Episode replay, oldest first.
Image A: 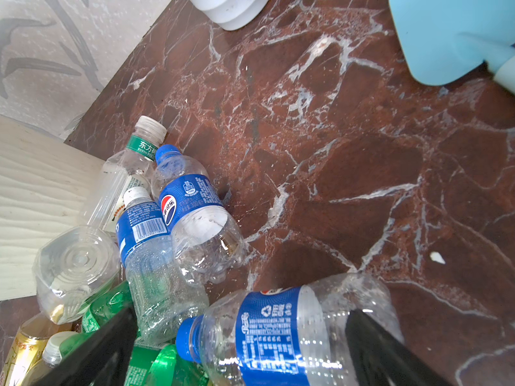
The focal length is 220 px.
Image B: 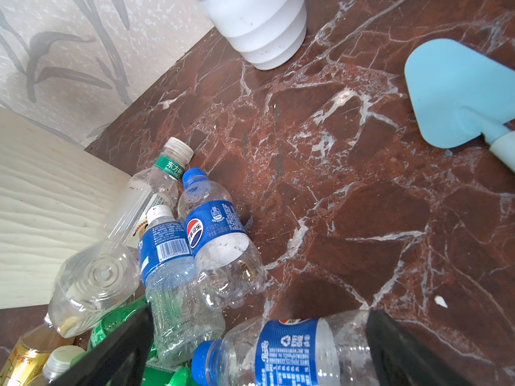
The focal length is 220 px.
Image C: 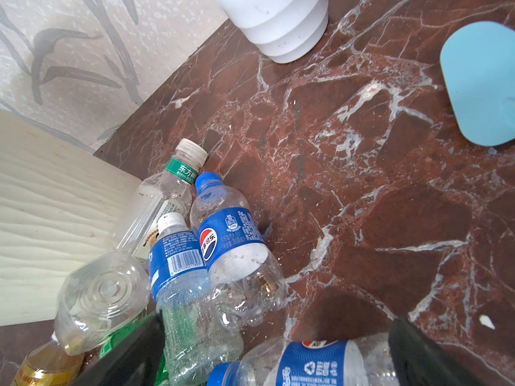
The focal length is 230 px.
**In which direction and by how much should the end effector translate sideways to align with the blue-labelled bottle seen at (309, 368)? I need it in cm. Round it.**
From here, 2 cm to the right.

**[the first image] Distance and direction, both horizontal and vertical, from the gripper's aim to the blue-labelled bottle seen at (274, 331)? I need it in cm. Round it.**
I'd say 2 cm to the right and 3 cm down.

